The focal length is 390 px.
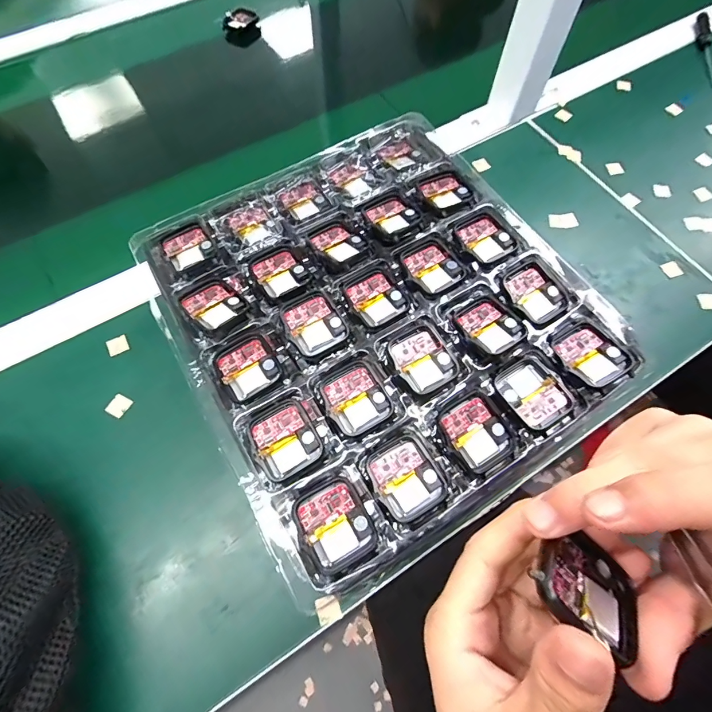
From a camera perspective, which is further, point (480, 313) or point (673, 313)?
point (673, 313)

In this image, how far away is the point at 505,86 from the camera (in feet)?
1.362

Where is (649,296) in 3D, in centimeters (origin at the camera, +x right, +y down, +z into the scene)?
(27.0, -5.5, 35.5)

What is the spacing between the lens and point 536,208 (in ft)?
1.310

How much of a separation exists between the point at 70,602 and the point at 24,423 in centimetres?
13.9

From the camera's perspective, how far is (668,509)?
0.121 metres

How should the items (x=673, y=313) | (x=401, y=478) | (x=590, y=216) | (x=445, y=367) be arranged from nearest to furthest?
(x=401, y=478), (x=445, y=367), (x=673, y=313), (x=590, y=216)

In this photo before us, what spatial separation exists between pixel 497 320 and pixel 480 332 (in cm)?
1.8

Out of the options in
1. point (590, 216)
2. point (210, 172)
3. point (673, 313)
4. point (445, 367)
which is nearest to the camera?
point (445, 367)

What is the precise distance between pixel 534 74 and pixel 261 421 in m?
0.430

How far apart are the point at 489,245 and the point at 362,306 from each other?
11.0cm

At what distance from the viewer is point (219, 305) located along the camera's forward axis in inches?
10.63

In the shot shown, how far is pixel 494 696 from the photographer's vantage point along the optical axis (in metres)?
0.157

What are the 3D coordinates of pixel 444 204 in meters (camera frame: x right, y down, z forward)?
(0.070, -0.119, 0.304)

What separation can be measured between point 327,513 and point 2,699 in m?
0.183

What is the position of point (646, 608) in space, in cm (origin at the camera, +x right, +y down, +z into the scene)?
(11.1, 9.7, 14.9)

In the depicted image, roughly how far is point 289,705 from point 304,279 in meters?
0.938

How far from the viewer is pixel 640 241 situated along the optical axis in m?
0.379

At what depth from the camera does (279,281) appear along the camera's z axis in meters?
0.282

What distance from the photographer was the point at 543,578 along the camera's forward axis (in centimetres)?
14.1

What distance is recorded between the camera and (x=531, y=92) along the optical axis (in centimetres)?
40.6

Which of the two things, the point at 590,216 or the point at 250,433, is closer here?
the point at 250,433

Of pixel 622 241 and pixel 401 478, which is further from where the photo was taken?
pixel 622 241
